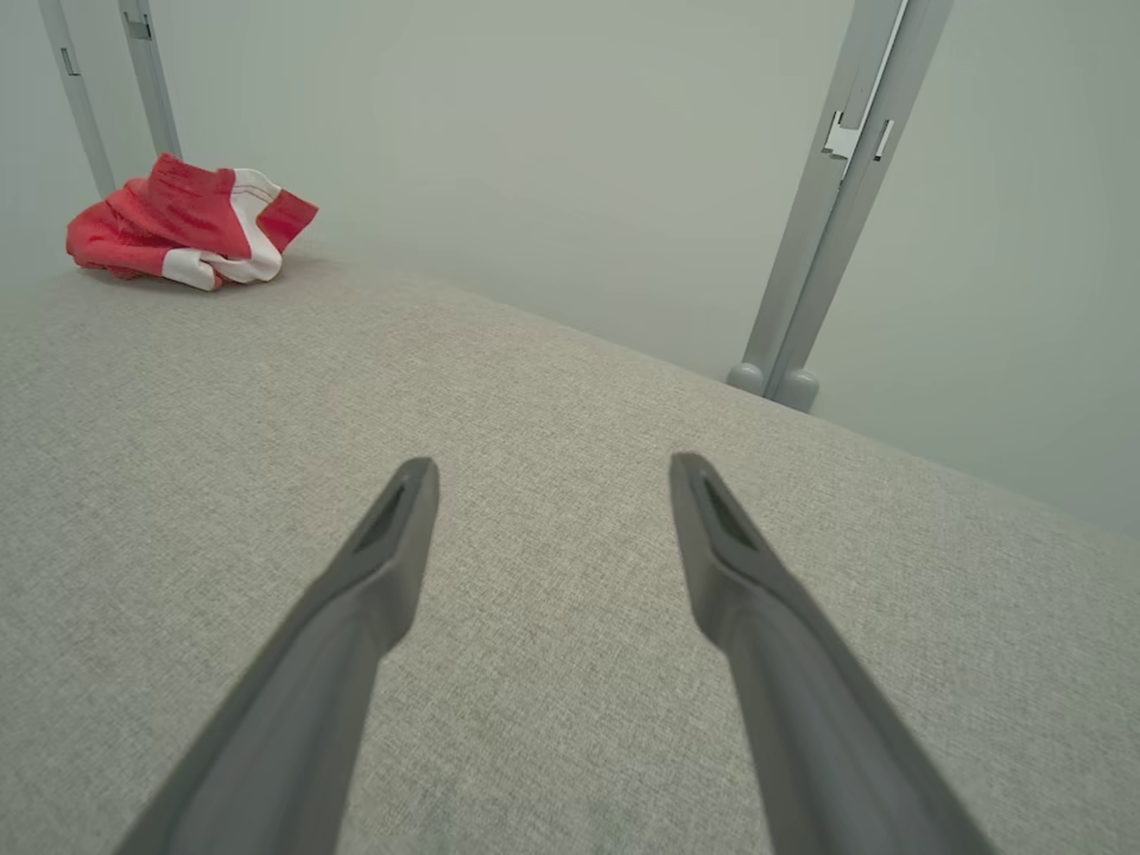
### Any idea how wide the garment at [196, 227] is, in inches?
Somewhere near 3.1 inches.

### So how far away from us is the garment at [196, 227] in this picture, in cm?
I'd estimate 38.5 centimeters.

